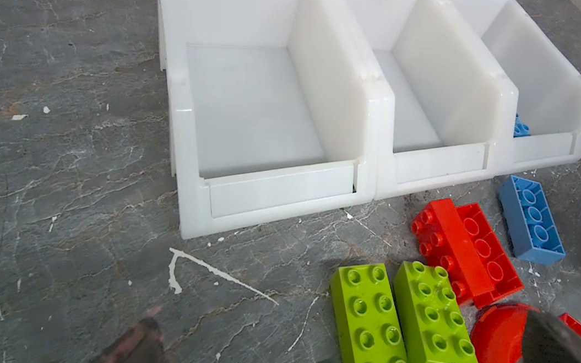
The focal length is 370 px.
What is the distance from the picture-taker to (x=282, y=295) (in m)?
0.23

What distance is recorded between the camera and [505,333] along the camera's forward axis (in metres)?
0.24

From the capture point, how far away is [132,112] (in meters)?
0.28

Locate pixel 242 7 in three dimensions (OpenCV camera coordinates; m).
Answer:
(-0.037, -0.133, 0.297)

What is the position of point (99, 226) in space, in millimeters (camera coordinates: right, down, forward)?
(-105, 22, 234)

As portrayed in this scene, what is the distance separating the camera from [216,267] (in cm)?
23.5

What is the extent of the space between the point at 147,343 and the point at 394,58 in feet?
1.14

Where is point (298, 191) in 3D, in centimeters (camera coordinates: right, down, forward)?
(0.7, 0.5, 22.8)

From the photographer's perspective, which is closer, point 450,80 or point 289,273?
point 289,273

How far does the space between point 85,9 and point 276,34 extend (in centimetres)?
15.3

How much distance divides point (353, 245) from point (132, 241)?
0.445 ft

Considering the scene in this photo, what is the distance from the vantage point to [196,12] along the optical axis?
29.2 centimetres

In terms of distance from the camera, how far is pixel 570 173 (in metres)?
0.35

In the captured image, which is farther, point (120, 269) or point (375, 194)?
point (375, 194)

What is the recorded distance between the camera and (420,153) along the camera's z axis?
0.832 feet

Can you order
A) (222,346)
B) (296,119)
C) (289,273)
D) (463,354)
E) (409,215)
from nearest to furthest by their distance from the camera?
1. (463,354)
2. (222,346)
3. (289,273)
4. (409,215)
5. (296,119)

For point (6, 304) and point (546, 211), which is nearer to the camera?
point (6, 304)

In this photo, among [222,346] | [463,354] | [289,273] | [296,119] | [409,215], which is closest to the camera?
[463,354]

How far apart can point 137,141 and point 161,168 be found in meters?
0.03

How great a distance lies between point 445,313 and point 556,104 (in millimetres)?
251

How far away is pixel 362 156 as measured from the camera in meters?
0.23

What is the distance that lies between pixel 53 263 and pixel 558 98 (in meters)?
0.42

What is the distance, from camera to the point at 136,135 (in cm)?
26.8
